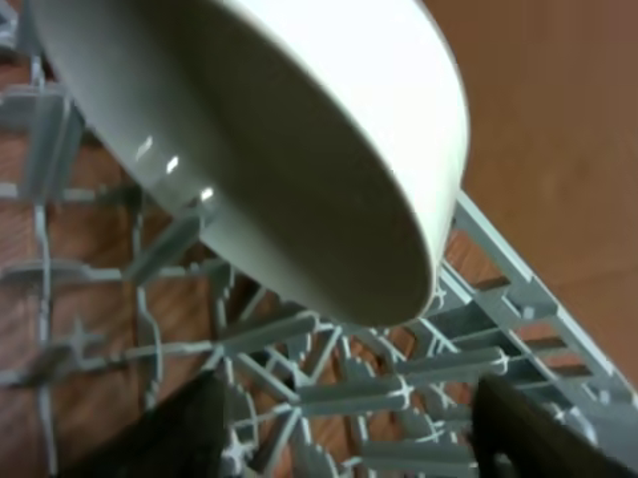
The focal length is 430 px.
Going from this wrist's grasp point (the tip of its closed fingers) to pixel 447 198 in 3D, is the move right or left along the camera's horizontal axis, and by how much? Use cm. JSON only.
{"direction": "right", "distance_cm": 2.3}

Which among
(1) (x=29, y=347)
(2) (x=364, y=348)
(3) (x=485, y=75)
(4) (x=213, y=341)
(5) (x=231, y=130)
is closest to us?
(5) (x=231, y=130)

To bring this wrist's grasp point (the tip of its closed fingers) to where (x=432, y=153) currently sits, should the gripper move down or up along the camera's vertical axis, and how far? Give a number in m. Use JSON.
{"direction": "up", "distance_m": 0.052}

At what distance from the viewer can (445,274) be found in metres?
0.255

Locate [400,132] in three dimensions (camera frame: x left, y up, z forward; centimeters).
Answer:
(-1.5, 2.0, 8.0)

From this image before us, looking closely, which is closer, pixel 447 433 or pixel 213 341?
pixel 213 341

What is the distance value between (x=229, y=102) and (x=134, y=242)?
0.322 feet

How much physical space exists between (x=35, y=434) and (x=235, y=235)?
0.105 metres

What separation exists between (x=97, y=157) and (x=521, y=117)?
0.307 metres

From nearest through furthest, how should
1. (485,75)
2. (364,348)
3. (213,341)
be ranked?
1. (213,341)
2. (364,348)
3. (485,75)

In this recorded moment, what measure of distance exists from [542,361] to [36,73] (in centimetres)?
32.8

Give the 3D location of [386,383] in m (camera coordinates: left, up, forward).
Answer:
(-0.028, -0.061, 0.180)

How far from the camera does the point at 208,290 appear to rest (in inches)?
8.69

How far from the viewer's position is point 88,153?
0.679 ft

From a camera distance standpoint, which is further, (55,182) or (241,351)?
(241,351)

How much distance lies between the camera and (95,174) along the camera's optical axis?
0.205m

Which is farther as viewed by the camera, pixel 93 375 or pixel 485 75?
pixel 485 75

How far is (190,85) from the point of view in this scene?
0.140 meters

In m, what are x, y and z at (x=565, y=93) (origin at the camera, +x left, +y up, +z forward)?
(-0.188, 0.111, 0.315)

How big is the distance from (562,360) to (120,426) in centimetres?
26.1

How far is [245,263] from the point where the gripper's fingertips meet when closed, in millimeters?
81

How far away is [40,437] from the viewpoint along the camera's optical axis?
16.8cm

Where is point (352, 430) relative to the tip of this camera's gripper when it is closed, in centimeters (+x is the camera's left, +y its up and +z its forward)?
(-1.3, -7.2, 14.4)

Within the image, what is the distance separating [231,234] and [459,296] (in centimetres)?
15.9

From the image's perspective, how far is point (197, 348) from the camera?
0.205 metres

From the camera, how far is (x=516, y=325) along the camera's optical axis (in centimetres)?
26.1

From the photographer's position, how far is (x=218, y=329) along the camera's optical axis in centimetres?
21.2
